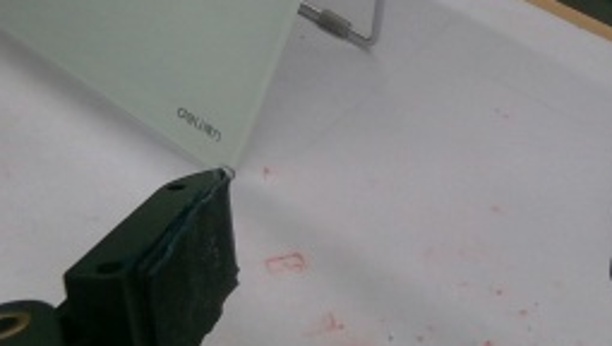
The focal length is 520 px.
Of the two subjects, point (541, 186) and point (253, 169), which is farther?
point (541, 186)

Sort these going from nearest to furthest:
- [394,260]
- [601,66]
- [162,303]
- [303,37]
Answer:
[162,303]
[394,260]
[303,37]
[601,66]

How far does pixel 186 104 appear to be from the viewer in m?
0.215

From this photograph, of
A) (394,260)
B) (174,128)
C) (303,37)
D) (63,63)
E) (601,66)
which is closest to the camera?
(394,260)

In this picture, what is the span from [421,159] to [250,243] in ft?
0.317

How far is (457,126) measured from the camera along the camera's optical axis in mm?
271

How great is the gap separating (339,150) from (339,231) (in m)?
0.048

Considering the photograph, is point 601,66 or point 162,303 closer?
point 162,303

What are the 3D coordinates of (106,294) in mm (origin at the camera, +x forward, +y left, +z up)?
(66, 24, -15)

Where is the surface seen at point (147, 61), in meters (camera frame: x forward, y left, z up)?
(0.220, 0.062, 0.044)

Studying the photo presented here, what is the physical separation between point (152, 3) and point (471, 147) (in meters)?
0.160

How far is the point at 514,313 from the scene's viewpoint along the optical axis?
0.190 m

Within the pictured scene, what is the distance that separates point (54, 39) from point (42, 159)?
0.212 ft

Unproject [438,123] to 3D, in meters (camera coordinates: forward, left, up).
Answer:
(0.270, -0.070, 0.026)

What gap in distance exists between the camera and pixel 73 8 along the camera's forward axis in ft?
0.768

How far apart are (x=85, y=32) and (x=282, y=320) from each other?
0.486ft

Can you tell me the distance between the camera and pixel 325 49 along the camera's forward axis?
301 mm

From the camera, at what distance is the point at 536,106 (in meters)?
0.302

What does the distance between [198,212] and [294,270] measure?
10.9 cm

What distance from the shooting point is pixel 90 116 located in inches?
8.94

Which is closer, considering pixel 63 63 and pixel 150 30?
pixel 150 30

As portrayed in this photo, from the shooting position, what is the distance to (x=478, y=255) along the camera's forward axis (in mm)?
208

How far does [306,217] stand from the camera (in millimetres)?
207
